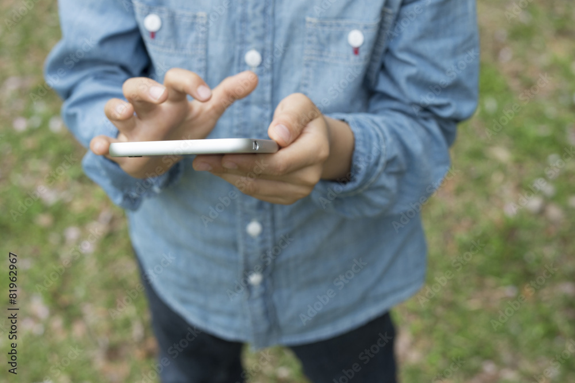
**Find the real distance, not the image one, between the white smartphone at x=192, y=146 and the spot at pixel x=239, y=15. (in centimetres)**
22 centimetres

**Give the depth of the white smartphone relative to the camera. (in centimetres)**
61 centimetres or so.

**From the camera's point of view, is the spot at pixel x=168, y=211 or the spot at pixel x=373, y=127 farther away?**
The spot at pixel x=168, y=211 is farther.

**From where this photo was taken, how far away is the spot at pixel x=239, y=15 (centimetres)?**
Approximately 77 centimetres.

**Taking 170 centimetres as the threshold, is the spot at pixel x=370, y=145 beyond it from the camera? Write 1 for yes and 0 for no.**
0

